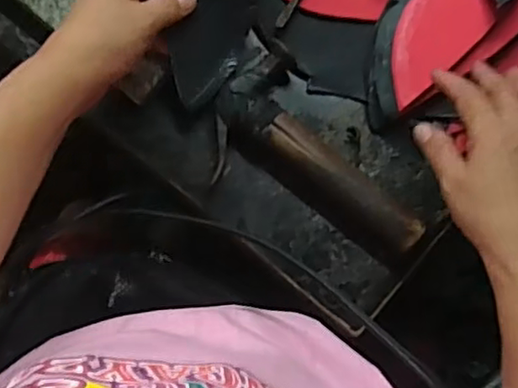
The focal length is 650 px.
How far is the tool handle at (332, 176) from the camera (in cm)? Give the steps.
Endpoints: (219, 97), (411, 252)
Actual size ~ 18.5 cm
Size in pixels = sqrt((411 - 219)**2 + (252 - 97)**2) = 247 px
Distance from the camera = focal length * actual size / size in pixels = 650 * 18.5 / 247 = 48.7 cm
